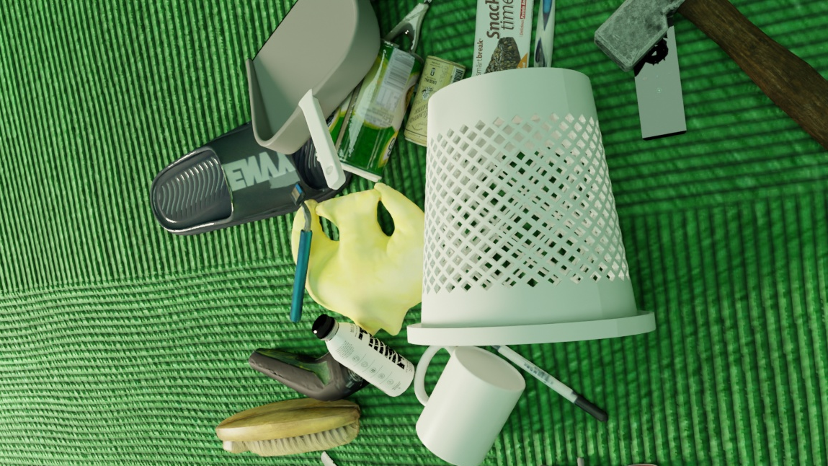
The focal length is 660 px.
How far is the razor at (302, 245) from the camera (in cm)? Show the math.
Edge pixels: (299, 184), (297, 322)
Actual span across the line of sight ≈ 13.9 cm
Span in pixels = √((299 - 297)² + (322 - 184)²) = 138 px
Distance from the camera = focal length · actual span / span in pixels = 660 · 13.9 / 138 = 66.5 cm
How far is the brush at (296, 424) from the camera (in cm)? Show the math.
Edge pixels: (216, 434), (359, 416)
Actual span across the line of sight ≈ 16.3 cm
Span in pixels = √((359 - 216)² + (434 - 416)²) = 144 px
Distance from the camera = focal length · actual span / span in pixels = 660 · 16.3 / 144 = 74.7 cm
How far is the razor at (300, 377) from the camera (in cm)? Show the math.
Edge pixels: (254, 369), (361, 377)
Actual span across the line of sight ≈ 11.8 cm
Span in pixels = √((361 - 254)² + (377 - 369)²) = 107 px
Distance from the camera = focal length · actual span / span in pixels = 660 · 11.8 / 107 = 72.8 cm
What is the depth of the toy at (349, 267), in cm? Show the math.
Edge pixels: (375, 184), (374, 334)
Actual span across the line of sight ≈ 15.1 cm
Span in pixels = √((375 - 374)² + (334 - 184)²) = 150 px
Distance from the camera = focal length · actual span / span in pixels = 660 · 15.1 / 150 = 66.4 cm
